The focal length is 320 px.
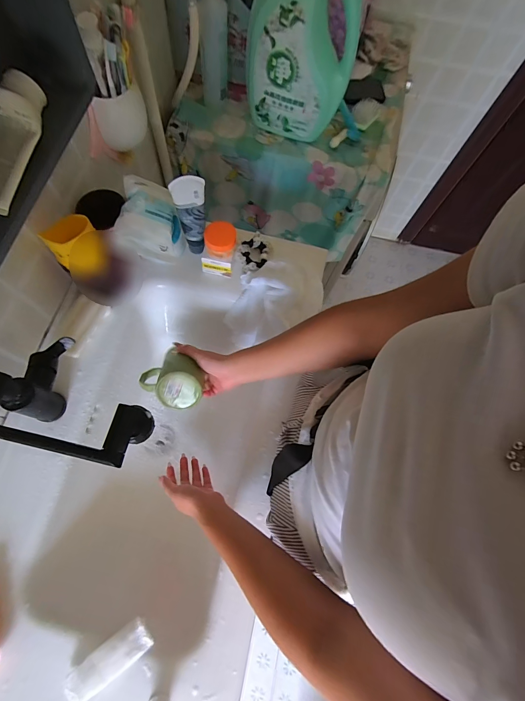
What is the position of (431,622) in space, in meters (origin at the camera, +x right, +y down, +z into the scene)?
(0.084, 0.138, 0.162)

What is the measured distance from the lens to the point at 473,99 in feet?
3.767

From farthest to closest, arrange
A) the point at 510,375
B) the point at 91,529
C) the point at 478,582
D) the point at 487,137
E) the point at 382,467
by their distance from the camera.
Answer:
the point at 487,137 → the point at 91,529 → the point at 382,467 → the point at 510,375 → the point at 478,582

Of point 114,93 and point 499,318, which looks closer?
point 499,318

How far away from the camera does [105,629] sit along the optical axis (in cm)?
42.6

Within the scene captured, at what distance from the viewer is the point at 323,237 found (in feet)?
3.281

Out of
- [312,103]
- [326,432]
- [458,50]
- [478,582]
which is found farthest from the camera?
[458,50]

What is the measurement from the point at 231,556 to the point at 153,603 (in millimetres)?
211

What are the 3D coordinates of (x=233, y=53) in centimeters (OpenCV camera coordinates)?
(-7.7, -72.2, 80.6)

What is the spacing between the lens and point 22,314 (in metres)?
0.492

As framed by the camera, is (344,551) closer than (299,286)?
Yes

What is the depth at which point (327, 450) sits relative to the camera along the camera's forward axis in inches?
13.16

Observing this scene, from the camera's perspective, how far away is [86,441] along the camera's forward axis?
1.779 feet

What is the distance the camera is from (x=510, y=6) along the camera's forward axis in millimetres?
947

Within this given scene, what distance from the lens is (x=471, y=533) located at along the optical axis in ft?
0.530

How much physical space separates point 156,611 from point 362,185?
3.175ft

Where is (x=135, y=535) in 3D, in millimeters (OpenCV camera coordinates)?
(-224, 323, 523)

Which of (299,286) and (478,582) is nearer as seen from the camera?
(478,582)

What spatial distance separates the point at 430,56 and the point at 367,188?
1.969 ft

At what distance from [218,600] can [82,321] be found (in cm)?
51.4

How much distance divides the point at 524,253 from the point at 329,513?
0.259 meters

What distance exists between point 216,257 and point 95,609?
1.966 ft

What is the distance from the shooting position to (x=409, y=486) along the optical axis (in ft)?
0.636
